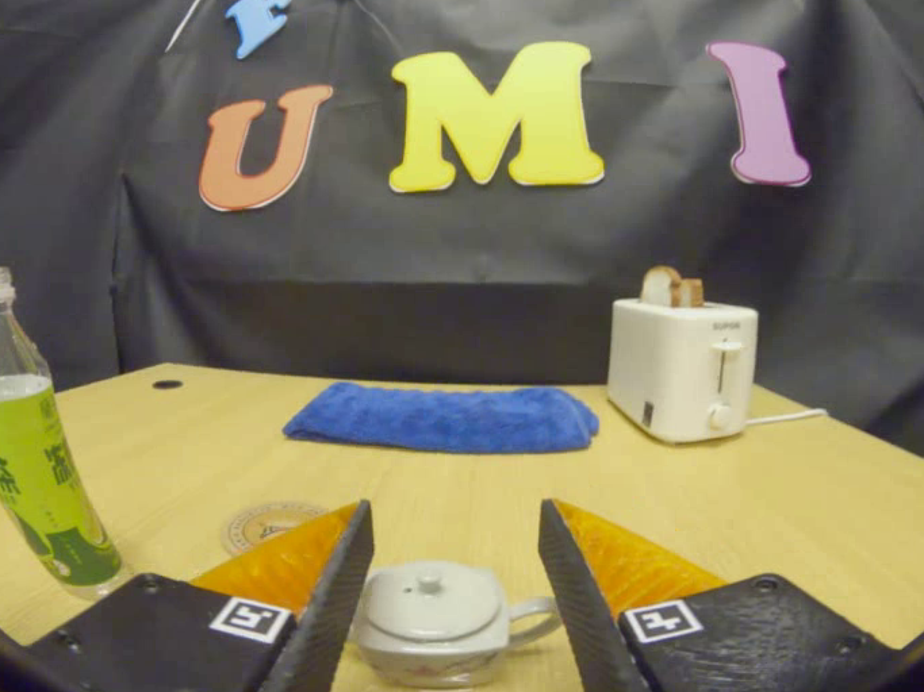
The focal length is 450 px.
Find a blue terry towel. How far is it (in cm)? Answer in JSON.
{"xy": [528, 421], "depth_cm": 52.1}
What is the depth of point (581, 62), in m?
0.618
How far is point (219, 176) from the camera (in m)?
0.822
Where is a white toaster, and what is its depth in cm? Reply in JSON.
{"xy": [683, 349], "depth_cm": 43.8}
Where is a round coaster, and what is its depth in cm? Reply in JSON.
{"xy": [269, 518], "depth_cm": 29.0}
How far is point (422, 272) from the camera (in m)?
0.750
